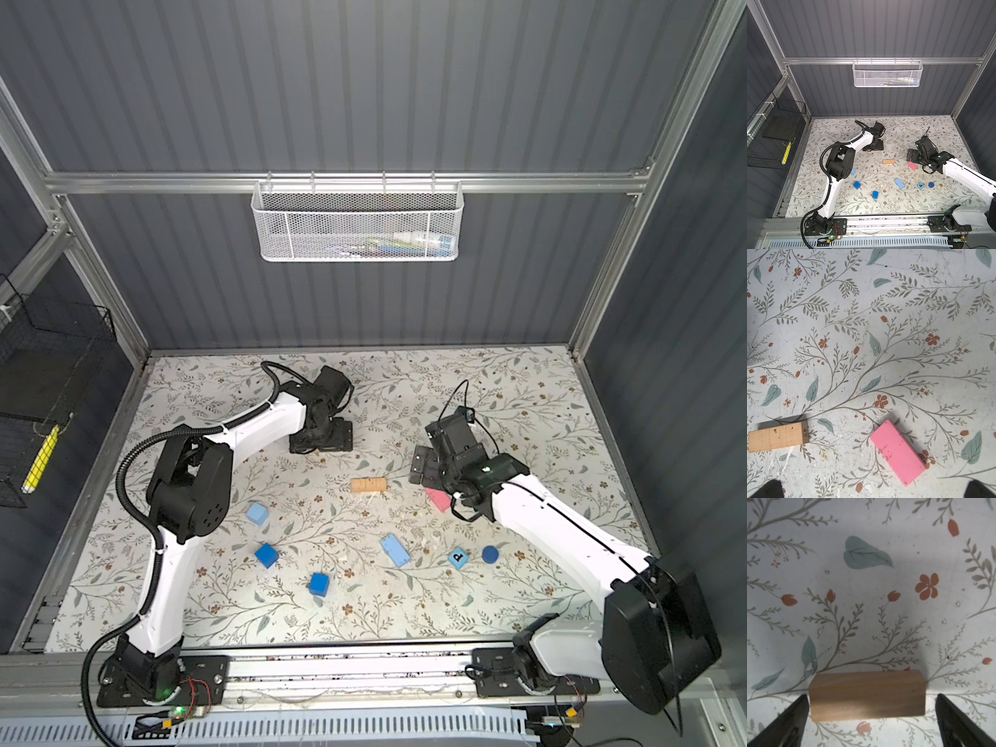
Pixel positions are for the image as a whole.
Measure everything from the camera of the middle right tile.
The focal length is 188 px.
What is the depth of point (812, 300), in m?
0.26
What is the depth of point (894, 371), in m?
0.22
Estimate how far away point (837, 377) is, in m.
0.24
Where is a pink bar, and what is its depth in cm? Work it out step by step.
Position in the image: (897, 452)
Edge pixels: (886, 461), (908, 444)
Apparent span = √((908 − 886)² + (461 − 444)²) = 28 px
Actual span ≈ 2.9 cm
Distance = focal length × actual span ÷ apparent span = 188 × 2.9 ÷ 28 = 19.5 cm
